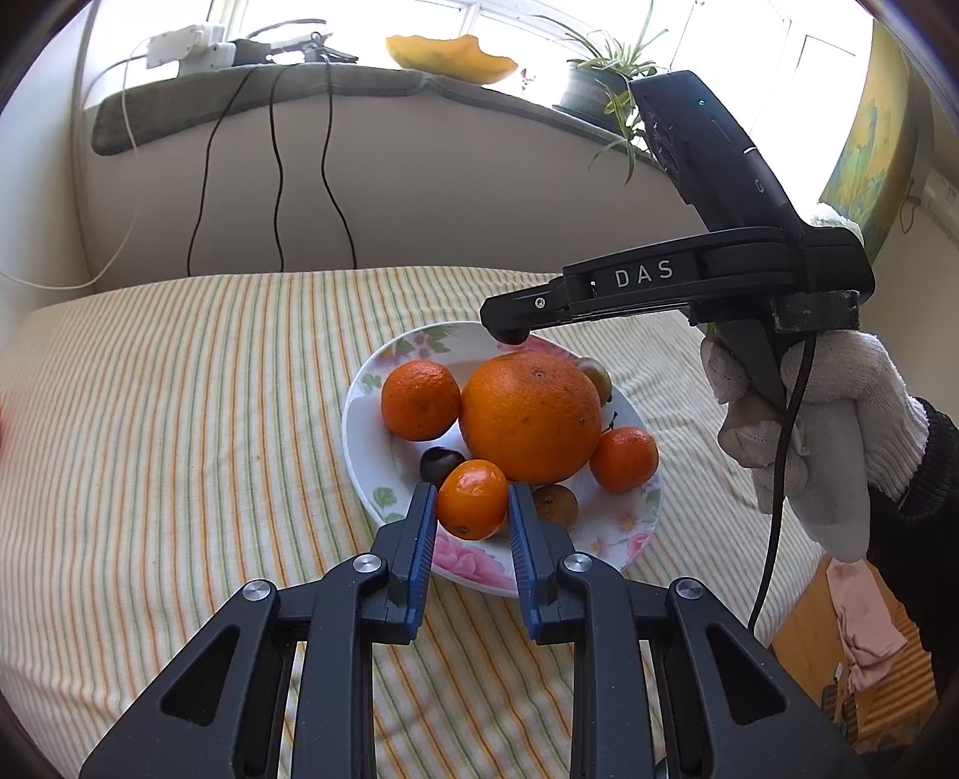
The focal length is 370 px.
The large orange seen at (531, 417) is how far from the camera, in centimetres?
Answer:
15.9 centimetres
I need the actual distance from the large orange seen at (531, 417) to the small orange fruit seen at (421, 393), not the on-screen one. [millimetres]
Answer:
50 millimetres
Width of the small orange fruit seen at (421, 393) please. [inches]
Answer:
1.5 inches
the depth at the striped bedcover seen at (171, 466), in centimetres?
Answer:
14.7 centimetres
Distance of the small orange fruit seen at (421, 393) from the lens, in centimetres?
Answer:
16.5 centimetres
